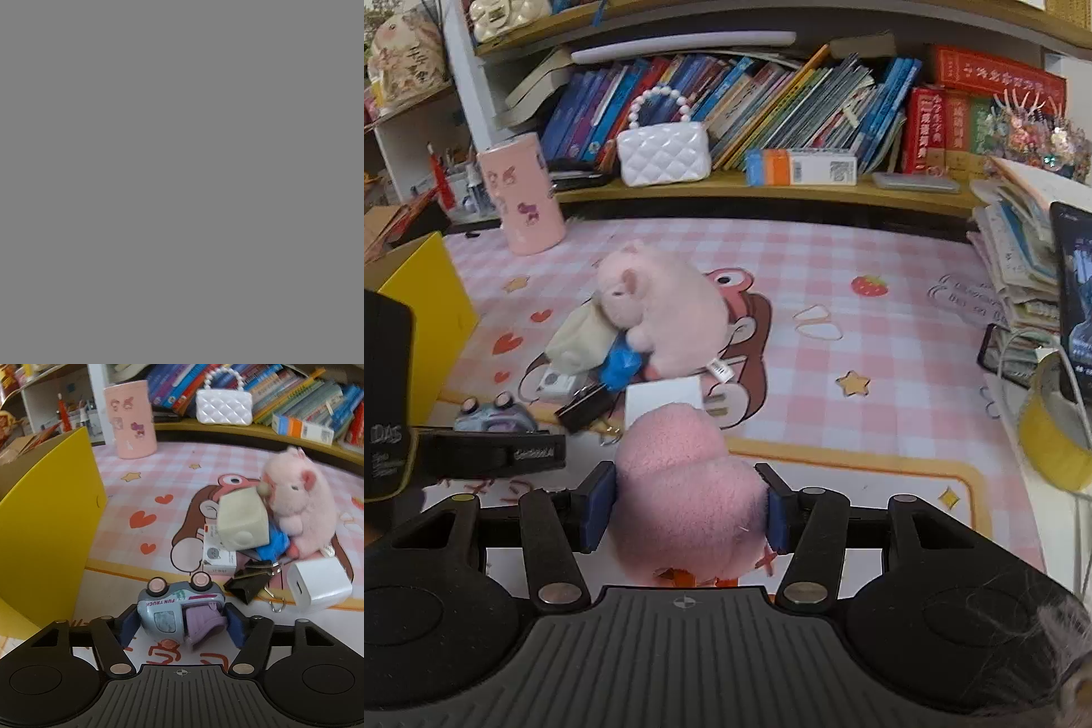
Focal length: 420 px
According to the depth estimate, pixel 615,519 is 0.117 m from the camera.
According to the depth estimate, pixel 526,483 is 0.254 m from the camera.
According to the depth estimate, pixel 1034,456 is 0.228 m from the camera.
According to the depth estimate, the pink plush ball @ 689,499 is 0.112 m from the camera.
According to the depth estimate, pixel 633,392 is 0.275 m from the camera.
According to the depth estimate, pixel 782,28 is 0.452 m from the camera.
